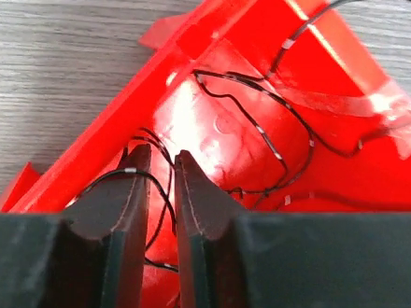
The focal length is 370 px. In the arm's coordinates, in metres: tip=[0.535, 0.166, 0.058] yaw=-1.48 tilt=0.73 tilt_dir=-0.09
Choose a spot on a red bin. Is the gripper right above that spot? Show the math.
Red bin: at (242, 9)
Going straight down, the gripper lands at: (152, 138)
Offset right in the picture: about 0.015 m
Offset up in the picture: about 0.053 m
Picture right, in the arm's axes = (cos(yaw), sin(yaw)) = (cos(-1.48), sin(-1.48)) = (0.091, -0.996)
Picture up, in the arm's axes = (-sin(yaw), cos(yaw)) = (0.996, 0.091)
Move = offset right * picture right + offset up * picture up = 0.015 * (0.091, -0.996) + 0.053 * (0.996, 0.091) = (0.054, -0.010) m
New position = tip + move = (0.535, 0.166) + (0.054, -0.010) = (0.589, 0.156) m
Length of the move = sqrt(0.054^2 + (-0.010)^2) = 0.055 m
Lined up (within 0.02 m)? 0.055 >= 0.02, so no
